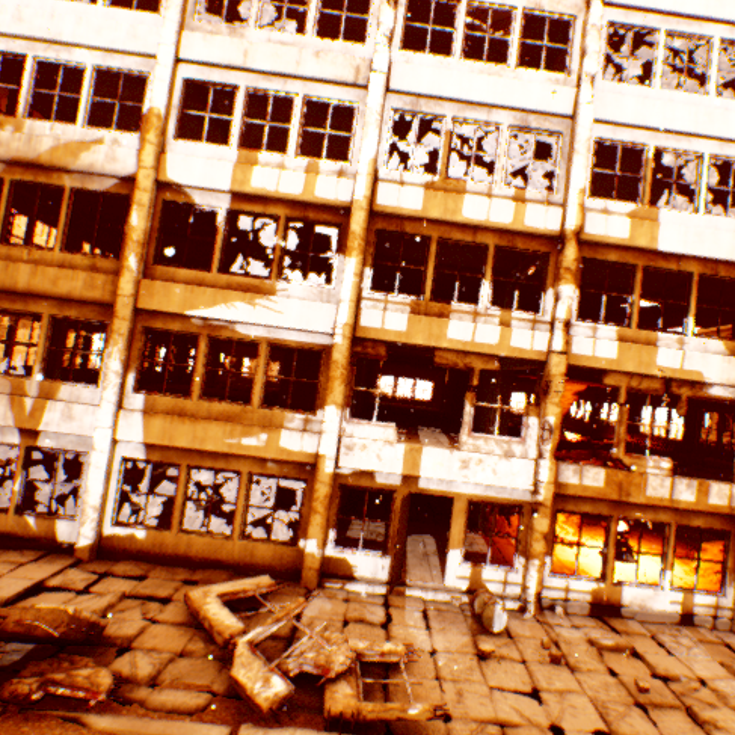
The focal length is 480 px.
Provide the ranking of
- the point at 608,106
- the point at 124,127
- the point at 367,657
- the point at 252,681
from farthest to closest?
the point at 124,127, the point at 608,106, the point at 367,657, the point at 252,681

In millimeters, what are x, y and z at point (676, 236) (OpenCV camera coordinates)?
(7467, -3165, 10988)

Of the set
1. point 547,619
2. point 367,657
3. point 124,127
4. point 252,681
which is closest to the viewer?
point 252,681

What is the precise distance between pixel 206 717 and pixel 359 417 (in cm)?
1199

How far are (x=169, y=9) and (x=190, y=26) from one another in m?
0.52

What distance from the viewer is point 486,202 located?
36.8 feet

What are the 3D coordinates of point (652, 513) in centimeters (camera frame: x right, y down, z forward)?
(673, 344, 1095)

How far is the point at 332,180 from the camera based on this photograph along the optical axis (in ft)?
37.3

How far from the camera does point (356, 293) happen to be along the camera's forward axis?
36.4ft

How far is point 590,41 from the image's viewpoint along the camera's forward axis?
1106cm

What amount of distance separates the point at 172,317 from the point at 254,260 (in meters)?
8.95

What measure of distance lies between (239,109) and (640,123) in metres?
9.71

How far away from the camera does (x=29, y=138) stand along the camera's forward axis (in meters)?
11.7

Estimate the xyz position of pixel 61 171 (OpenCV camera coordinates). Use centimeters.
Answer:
(-711, -461, 1178)

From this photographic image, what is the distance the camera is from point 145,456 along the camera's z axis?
1150 centimetres

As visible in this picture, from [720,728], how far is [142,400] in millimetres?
12437

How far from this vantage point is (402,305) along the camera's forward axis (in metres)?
11.3

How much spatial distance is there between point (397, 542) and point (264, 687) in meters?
4.16

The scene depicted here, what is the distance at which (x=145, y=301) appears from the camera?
452 inches

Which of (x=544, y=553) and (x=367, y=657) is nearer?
(x=367, y=657)

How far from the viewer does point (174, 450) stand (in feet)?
37.6

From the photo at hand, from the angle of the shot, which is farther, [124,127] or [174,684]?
[124,127]

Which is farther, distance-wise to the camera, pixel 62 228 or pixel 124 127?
pixel 124 127
